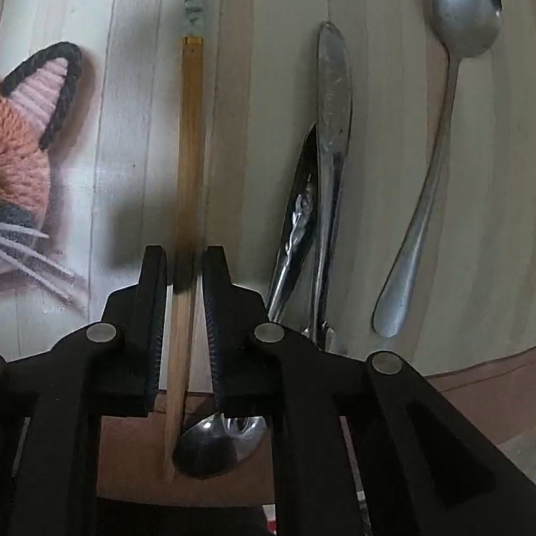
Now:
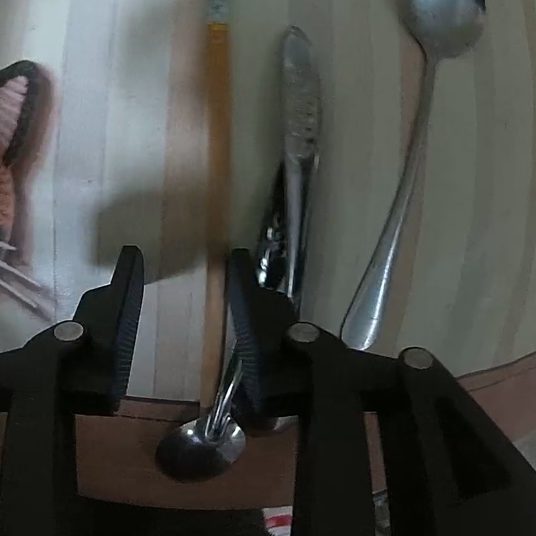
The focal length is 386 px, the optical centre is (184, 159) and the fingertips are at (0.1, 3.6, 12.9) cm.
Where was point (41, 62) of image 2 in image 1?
[83, 44]
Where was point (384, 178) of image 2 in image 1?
[412, 171]
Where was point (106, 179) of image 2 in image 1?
[150, 165]
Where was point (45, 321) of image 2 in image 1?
[77, 314]
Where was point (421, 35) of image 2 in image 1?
[445, 36]
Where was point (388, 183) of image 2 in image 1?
[416, 176]
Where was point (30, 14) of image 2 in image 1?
out of view
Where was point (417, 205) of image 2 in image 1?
[441, 199]
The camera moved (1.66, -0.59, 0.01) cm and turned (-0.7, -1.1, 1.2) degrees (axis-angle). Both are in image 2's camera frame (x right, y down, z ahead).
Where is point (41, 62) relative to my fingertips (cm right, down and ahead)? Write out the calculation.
In image 1: (83, 44)
Lens distortion: too large to triangulate
Depth ~ 12.5 cm
Right of the camera ~ -5.0 cm
Down from the camera ~ -3.4 cm
Offset = (right, down, depth) - fingertips = (-5.0, -3.4, 12.5) - (0.1, 3.6, 12.9) = (-5.1, -7.0, -0.4) cm
If I closed now, would that point be between the fingertips? no
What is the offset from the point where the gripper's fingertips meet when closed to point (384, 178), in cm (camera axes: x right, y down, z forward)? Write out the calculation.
In image 1: (412, 171)
Lens distortion: too large to triangulate
Depth ~ 12.4 cm
Right of the camera ~ 7.1 cm
Down from the camera ~ 0.7 cm
Offset = (right, down, depth) - fingertips = (7.1, 0.7, 12.4) - (0.1, 3.6, 12.9) = (7.0, -2.9, -0.5) cm
If I closed now, would that point be between the fingertips? no
